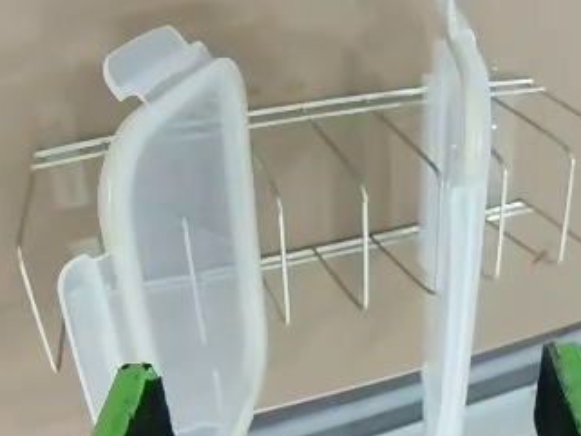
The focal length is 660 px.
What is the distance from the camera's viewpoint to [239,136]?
318mm

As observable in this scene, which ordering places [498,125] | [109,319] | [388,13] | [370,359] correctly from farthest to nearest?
1. [370,359]
2. [498,125]
3. [388,13]
4. [109,319]

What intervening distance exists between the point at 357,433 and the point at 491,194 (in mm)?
1402

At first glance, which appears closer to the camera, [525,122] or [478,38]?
[478,38]

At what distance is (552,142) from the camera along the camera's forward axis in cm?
41.9

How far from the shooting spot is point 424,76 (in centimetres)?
37.6

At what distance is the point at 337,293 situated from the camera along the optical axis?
16.72 inches

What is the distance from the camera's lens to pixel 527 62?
0.39 metres

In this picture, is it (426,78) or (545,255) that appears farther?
(545,255)

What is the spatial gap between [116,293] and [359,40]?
0.21 meters

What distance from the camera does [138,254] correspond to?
213 mm

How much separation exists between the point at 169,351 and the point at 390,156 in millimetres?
193

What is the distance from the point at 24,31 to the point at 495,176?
0.30 meters

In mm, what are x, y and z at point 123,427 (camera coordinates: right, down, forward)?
(-31, 38, 113)

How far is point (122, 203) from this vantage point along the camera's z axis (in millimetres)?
202

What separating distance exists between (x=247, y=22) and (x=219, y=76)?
2.76 inches

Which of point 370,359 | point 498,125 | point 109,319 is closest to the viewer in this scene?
point 109,319

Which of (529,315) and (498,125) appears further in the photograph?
(529,315)

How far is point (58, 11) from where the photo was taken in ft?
1.03

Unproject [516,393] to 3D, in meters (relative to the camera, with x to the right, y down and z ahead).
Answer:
(0.627, 0.493, 1.724)

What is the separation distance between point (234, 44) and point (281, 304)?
0.17m

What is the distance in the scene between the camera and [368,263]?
0.42m

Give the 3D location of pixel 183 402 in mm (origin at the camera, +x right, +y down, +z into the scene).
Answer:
(-48, 81, 280)
